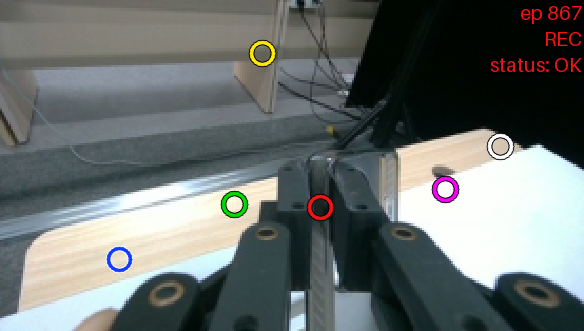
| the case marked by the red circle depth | 0.10 metres |
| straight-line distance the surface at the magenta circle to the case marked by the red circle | 0.39 metres |
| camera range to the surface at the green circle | 0.38 metres |
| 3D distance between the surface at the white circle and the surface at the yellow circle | 1.26 metres |
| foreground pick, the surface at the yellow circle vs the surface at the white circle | The surface at the white circle |
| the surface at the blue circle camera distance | 0.30 metres |
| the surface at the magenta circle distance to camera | 0.43 metres |
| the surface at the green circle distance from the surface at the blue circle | 0.14 metres |
